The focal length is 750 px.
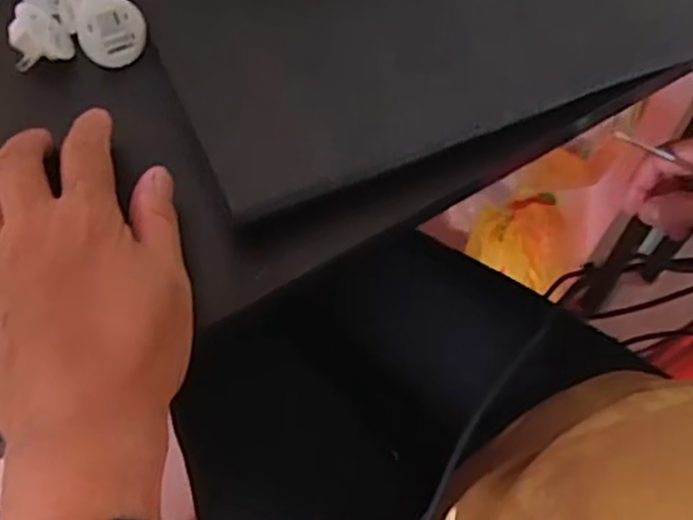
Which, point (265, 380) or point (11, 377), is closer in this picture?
point (11, 377)

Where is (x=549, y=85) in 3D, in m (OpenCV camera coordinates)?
(0.097, -0.084, 0.366)

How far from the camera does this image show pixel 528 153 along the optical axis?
0.369 m

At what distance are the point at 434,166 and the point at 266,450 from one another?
29.8cm

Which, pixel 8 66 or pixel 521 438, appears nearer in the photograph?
pixel 8 66

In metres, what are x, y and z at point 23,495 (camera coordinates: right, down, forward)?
(-0.102, 0.075, 0.234)

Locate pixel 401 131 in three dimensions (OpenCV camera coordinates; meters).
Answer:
(0.025, -0.059, 0.345)

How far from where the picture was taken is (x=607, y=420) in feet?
1.181

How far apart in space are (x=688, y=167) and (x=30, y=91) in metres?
0.390

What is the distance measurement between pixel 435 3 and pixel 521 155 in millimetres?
94

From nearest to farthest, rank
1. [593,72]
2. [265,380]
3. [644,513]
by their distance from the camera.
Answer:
[644,513] → [593,72] → [265,380]

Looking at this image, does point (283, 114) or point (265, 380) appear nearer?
point (283, 114)

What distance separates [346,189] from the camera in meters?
0.337

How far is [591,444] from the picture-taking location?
341 millimetres

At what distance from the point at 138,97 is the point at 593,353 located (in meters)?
0.343

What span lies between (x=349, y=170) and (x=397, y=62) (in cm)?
6.4

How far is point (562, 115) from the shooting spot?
36.6 centimetres

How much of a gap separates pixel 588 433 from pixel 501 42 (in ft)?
0.643

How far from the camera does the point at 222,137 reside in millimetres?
352

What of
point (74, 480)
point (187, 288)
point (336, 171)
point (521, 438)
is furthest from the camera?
point (521, 438)

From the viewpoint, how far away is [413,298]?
546mm

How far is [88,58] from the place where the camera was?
1.238 ft

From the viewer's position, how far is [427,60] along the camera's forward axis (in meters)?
0.365
